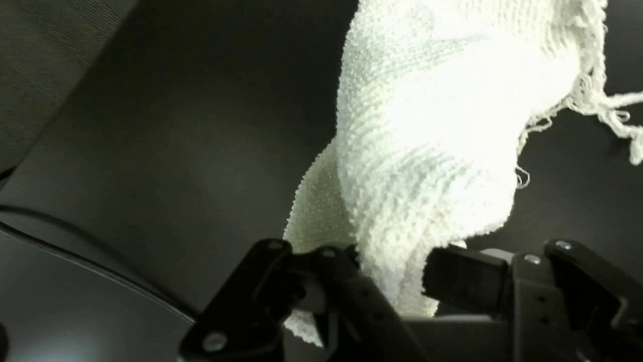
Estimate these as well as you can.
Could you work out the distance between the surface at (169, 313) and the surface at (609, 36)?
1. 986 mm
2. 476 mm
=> 2
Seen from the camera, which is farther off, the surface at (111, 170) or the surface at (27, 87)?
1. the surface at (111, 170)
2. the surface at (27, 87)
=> 2
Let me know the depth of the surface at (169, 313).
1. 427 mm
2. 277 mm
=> 1
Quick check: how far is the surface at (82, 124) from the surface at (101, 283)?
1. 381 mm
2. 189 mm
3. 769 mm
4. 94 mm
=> 2
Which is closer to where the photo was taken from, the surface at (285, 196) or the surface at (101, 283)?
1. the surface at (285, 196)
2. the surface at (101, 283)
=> 1
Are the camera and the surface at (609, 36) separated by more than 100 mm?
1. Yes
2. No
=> 1
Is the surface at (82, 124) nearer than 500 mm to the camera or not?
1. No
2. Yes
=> 2
